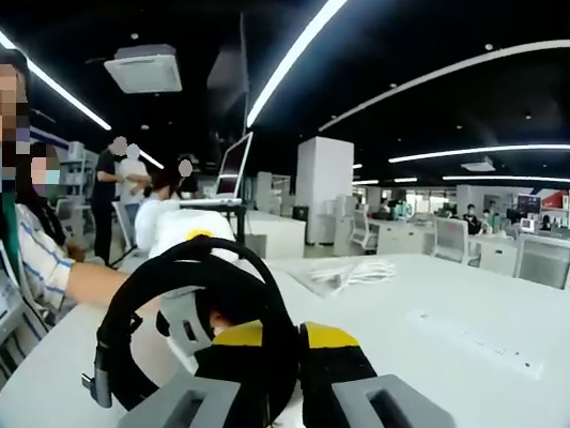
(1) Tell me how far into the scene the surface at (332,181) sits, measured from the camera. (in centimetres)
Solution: 468.1
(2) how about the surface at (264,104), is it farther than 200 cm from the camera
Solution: yes
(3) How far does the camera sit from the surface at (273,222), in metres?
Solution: 2.160
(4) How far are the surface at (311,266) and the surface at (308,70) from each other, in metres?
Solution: 3.018
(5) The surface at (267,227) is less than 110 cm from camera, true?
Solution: no
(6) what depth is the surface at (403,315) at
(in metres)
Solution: 0.331
